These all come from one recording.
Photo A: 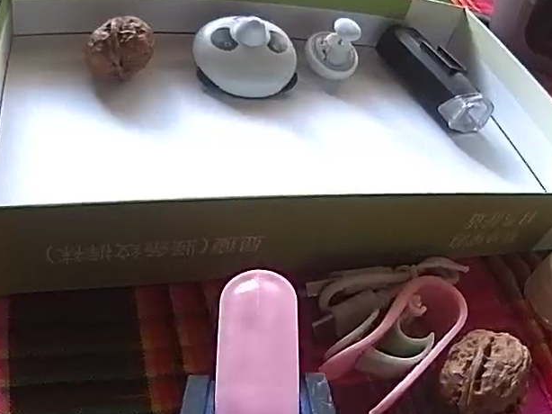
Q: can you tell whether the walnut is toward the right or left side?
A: left
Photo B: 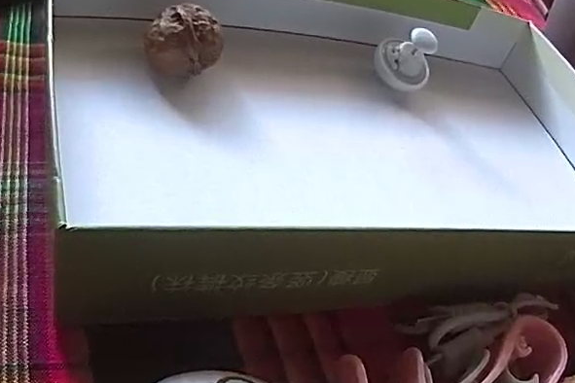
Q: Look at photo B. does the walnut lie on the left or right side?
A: left
